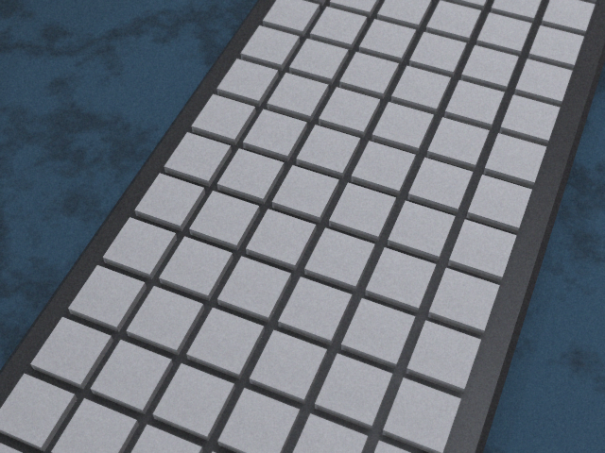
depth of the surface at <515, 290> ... 244 mm.
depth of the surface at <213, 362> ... 229 mm.
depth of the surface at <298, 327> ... 235 mm.
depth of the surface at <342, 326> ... 239 mm.
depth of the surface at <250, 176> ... 268 mm.
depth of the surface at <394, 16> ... 311 mm.
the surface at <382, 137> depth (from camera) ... 276 mm.
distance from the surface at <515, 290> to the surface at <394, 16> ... 120 mm.
